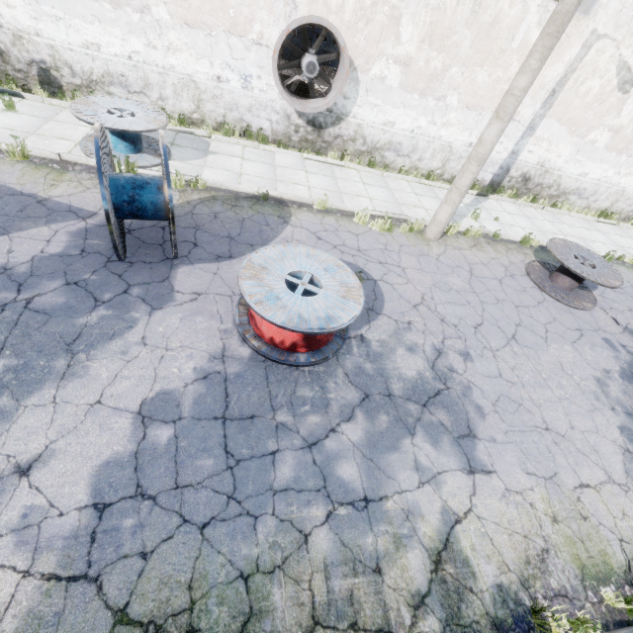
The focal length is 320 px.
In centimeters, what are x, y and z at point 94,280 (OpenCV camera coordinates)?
(-370, -60, 527)

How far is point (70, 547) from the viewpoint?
307 centimetres

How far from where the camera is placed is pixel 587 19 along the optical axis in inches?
372

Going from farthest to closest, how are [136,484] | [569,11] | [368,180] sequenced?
[368,180]
[569,11]
[136,484]

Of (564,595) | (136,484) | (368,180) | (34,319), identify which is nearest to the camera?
(136,484)

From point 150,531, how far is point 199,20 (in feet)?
38.1

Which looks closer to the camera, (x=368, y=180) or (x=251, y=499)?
(x=251, y=499)

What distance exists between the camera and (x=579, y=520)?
4.54 metres

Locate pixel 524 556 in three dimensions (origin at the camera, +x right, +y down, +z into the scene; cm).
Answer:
(266, 306, 404)

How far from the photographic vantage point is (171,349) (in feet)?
15.6

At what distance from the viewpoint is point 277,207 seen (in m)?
8.29

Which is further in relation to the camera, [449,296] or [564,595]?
[449,296]

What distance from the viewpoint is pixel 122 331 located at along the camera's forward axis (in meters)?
4.76

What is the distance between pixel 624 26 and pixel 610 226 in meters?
7.72

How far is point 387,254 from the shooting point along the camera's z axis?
8055mm

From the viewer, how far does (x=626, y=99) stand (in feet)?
36.9

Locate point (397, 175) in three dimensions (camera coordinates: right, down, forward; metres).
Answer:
(2.97, -5.20, 11.67)

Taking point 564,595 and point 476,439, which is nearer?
point 564,595

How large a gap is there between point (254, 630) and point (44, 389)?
3631mm

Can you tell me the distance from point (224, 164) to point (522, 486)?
10009 millimetres

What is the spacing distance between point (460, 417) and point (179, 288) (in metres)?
5.29

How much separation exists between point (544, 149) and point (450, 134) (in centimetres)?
408

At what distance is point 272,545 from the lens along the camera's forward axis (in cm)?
347
